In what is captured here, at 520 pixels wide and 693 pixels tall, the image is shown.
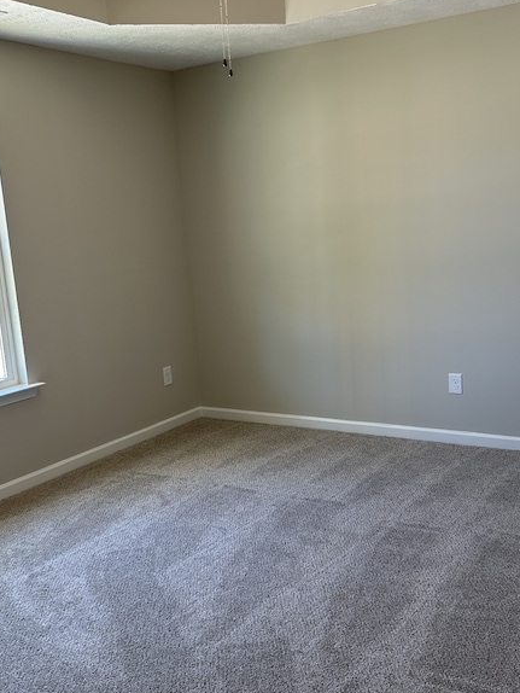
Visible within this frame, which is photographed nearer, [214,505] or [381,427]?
[214,505]

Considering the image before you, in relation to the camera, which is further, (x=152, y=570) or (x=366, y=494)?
(x=366, y=494)

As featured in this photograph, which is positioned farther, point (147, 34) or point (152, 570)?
point (147, 34)

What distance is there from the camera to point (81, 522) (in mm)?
3675

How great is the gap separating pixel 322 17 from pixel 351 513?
8.50 ft

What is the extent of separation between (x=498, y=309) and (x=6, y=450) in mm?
2890

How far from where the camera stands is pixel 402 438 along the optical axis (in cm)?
461

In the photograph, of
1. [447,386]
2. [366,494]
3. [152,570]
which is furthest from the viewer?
[447,386]

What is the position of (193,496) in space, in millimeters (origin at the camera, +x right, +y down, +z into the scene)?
(-355, 807, 3910)

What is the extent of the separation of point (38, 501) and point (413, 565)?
2.09 meters

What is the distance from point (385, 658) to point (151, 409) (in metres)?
3.01

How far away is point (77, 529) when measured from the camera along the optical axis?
3.59 metres

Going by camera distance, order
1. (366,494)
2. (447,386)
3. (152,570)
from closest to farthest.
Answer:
(152,570), (366,494), (447,386)

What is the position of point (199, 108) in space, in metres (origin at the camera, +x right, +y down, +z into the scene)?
(-0.41, -1.64, 5.09)

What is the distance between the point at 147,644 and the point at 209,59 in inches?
144

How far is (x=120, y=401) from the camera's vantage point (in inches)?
189

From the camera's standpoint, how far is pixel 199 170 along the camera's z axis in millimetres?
5193

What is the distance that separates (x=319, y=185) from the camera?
15.5ft

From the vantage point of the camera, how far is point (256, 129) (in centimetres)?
489

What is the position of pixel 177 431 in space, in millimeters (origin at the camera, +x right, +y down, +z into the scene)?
(-579, 603, 5167)

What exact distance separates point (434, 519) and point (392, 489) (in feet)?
1.38

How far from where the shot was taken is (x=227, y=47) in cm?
444

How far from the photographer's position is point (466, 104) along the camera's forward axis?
414 cm
